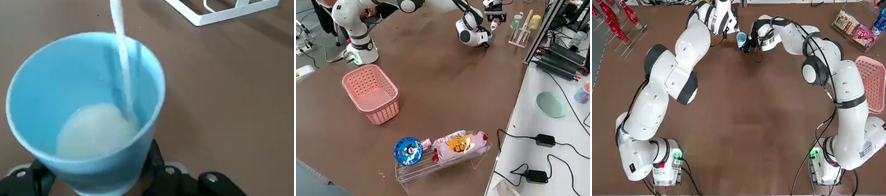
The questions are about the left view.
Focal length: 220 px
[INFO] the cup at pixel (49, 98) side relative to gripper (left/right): left
